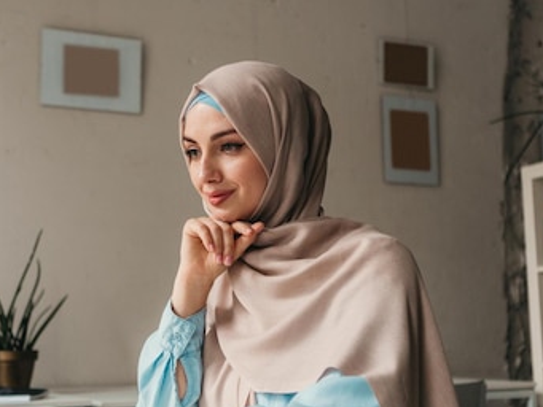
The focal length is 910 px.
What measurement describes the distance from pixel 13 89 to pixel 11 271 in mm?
634

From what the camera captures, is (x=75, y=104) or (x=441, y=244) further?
(x=441, y=244)

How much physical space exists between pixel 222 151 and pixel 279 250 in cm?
20

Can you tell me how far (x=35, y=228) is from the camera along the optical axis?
3.13 meters

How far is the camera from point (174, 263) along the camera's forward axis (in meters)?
3.34

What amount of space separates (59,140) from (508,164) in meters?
1.96

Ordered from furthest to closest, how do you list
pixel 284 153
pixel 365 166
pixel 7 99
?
pixel 365 166, pixel 7 99, pixel 284 153

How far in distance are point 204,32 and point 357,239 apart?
2.21m

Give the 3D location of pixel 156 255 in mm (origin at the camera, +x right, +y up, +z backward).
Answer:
(-419, -189, -3305)

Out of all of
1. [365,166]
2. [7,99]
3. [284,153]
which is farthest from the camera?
[365,166]

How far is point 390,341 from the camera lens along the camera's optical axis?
4.22ft

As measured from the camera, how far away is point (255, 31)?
360cm

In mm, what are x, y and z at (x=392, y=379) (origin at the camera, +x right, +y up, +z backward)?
(163, -237, -1222)

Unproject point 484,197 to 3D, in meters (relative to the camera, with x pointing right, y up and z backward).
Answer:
(0.91, 0.02, -3.93)

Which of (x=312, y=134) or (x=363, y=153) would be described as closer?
(x=312, y=134)

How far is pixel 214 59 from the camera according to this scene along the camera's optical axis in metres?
3.50

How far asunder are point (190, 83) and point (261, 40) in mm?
366

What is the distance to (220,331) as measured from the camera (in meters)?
1.50

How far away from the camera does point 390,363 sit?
1253mm

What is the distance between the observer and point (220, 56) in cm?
352

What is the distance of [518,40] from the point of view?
415 centimetres

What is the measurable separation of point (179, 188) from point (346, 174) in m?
0.73
